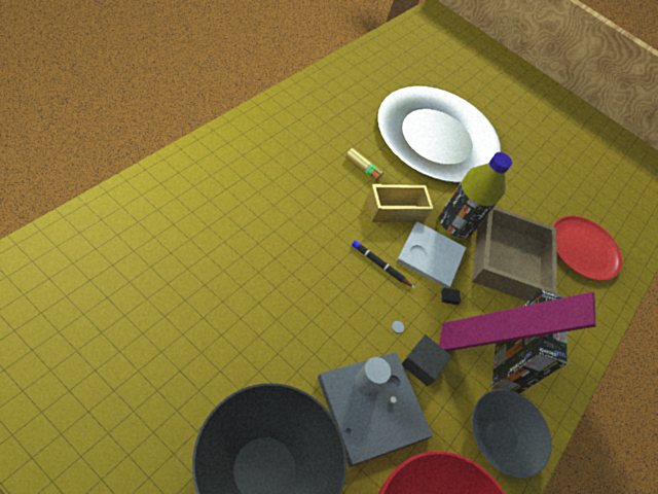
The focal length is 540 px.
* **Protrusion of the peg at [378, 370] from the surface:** 48 mm
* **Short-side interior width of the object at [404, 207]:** 40 mm
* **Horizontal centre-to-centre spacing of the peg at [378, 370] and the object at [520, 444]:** 199 mm
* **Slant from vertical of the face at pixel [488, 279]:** 0°
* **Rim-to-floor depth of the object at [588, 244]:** 8 mm
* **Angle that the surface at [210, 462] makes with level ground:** 51°
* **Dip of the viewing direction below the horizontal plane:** 54°
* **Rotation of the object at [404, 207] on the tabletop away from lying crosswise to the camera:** 10°
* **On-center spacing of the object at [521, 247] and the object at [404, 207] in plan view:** 209 mm
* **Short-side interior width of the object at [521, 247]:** 108 mm
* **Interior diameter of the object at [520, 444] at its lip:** 109 mm
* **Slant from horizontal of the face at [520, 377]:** 90°
